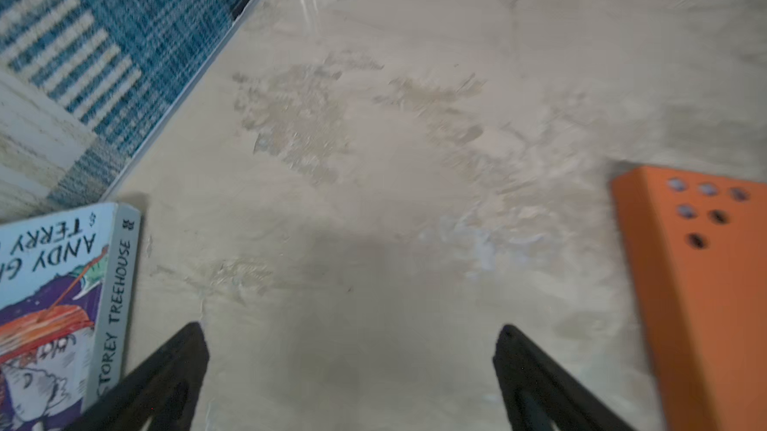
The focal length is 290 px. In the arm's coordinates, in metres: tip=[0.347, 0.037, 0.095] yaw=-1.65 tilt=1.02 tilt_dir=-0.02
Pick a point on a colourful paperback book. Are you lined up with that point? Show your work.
Colourful paperback book: at (37, 307)
Going straight down, the gripper lands at: (368, 354)
Error right in the image: about -0.185 m
Error up in the image: about 0.022 m
Image right, in the arm's axes = (cos(yaw), sin(yaw)) = (cos(-1.65), sin(-1.65)) = (-0.079, -0.997)
Image up, in the arm's axes = (-sin(yaw), cos(yaw)) = (0.997, -0.079)
Move = error right * image right + error up * image up = -0.185 * (-0.079, -0.997) + 0.022 * (0.997, -0.079) = (0.037, 0.183) m
Target = tip + move = (0.347, 0.037) + (0.037, 0.183) = (0.384, 0.220) m
Length of the move = sqrt(0.037^2 + 0.183^2) = 0.187 m
Lined up (within 0.02 m)? 0.187 >= 0.02, so no
